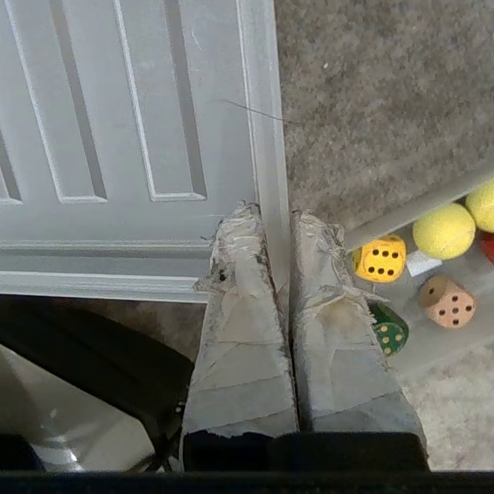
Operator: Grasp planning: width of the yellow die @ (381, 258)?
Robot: 6.1 cm
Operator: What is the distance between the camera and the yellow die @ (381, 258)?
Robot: 51.1 cm
